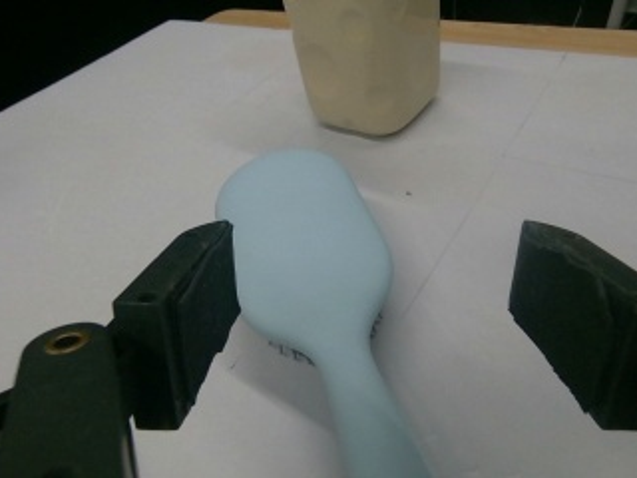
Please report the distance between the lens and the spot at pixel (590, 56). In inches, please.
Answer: 12.7 inches.
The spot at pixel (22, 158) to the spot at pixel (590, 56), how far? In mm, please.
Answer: 481 millimeters.
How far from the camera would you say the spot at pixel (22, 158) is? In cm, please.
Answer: 39.2 centimeters.
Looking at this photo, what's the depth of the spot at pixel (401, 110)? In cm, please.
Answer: 28.6 centimeters.
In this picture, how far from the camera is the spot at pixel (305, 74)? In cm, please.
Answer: 29.7 centimeters.
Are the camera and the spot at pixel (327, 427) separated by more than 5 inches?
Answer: Yes.
